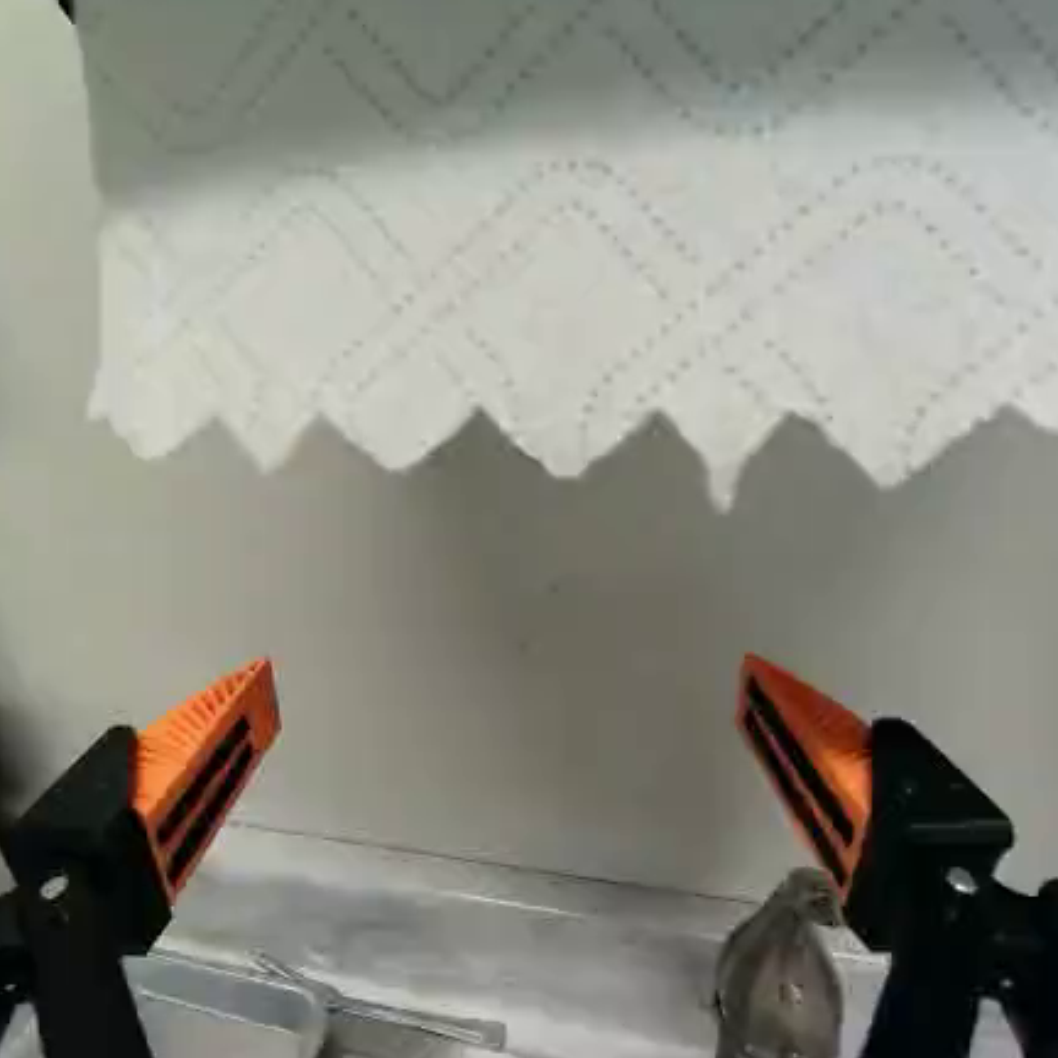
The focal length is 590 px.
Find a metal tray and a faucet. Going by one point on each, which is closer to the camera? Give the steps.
Metal tray: pixel (231, 1034), depth ≈ 38.2 cm
Faucet: pixel (777, 980), depth ≈ 21.8 cm
Compare the depths: 21.8 < 38.2
Answer: faucet
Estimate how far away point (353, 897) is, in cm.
39.1
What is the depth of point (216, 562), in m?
0.35
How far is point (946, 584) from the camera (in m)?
0.26
